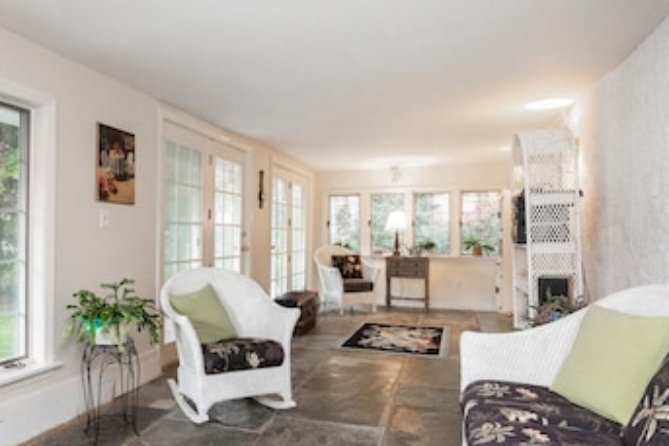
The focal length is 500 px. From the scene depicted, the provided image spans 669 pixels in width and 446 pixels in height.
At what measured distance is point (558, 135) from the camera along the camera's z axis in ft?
13.7

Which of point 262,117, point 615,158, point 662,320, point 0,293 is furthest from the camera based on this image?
point 262,117

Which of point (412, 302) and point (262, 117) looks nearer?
point (262, 117)

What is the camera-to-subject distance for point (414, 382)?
3.89 meters

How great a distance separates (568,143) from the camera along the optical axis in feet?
13.6

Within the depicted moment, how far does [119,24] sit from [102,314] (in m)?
1.54

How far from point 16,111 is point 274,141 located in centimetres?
332

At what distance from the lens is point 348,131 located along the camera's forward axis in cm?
532

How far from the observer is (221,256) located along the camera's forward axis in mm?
4962

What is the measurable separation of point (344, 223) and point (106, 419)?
5.89m

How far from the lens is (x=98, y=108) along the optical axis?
122 inches

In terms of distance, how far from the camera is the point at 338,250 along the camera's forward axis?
24.8 ft

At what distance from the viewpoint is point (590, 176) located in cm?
421

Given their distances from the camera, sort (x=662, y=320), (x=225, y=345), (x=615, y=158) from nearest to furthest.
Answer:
(x=662, y=320)
(x=225, y=345)
(x=615, y=158)

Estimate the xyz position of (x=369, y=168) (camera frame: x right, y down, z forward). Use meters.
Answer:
(0.46, -0.85, 8.14)

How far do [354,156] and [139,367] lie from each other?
442cm

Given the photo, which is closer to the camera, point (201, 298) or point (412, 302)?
point (201, 298)

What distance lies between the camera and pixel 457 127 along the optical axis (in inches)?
209

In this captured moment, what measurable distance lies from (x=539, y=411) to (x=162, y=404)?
222cm

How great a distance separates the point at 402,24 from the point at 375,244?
18.7ft

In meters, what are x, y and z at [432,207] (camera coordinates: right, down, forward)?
(1.39, -0.23, 8.08)

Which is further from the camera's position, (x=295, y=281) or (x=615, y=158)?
(x=295, y=281)

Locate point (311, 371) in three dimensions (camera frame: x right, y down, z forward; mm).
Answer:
(-223, 1216, 4081)
